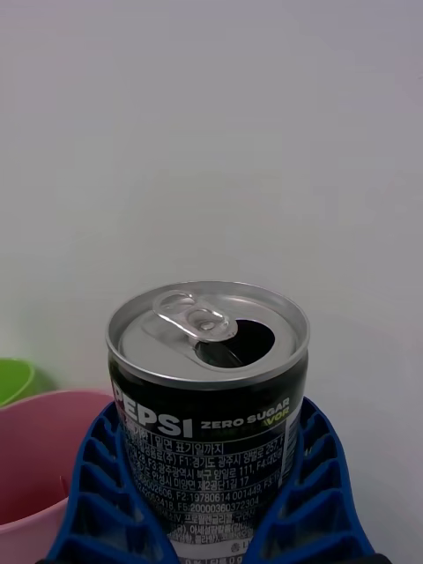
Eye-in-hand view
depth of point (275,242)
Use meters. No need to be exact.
0.24
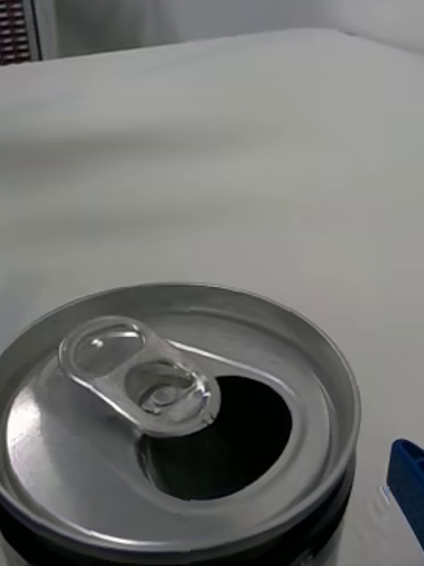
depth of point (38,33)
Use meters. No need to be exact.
2.93
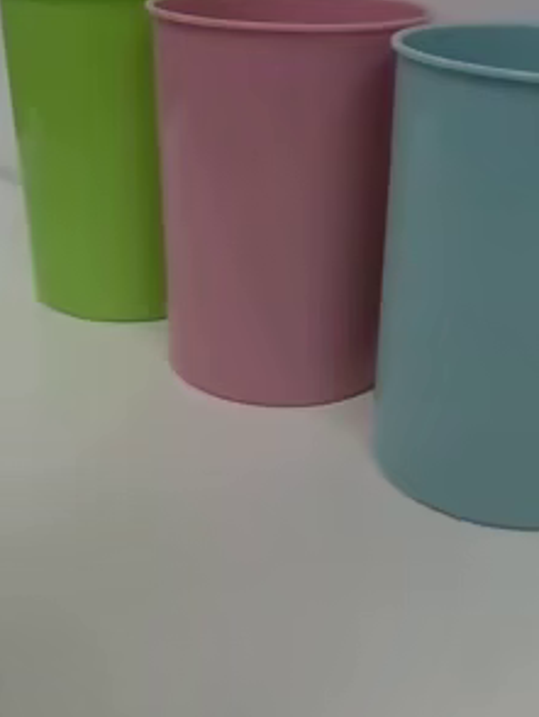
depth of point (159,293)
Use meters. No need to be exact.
0.71
